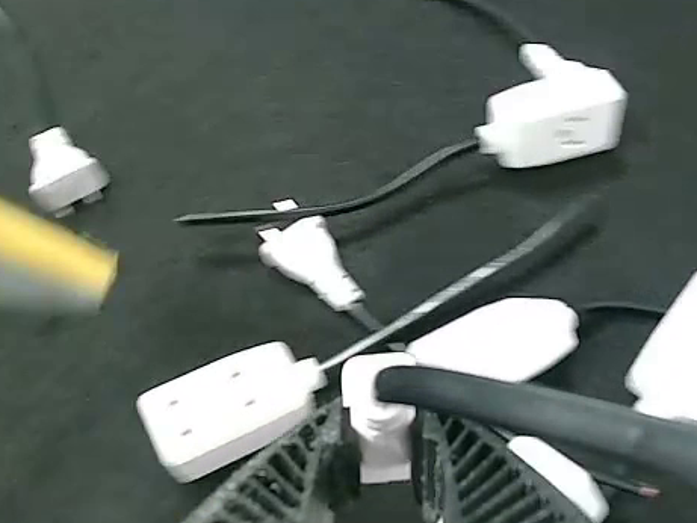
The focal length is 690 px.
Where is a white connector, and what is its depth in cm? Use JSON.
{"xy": [566, 114], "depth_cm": 27.7}
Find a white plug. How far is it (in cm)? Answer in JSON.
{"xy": [68, 177], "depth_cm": 28.4}
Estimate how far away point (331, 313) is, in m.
0.265
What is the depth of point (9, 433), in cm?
24.5
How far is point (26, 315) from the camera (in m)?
0.269
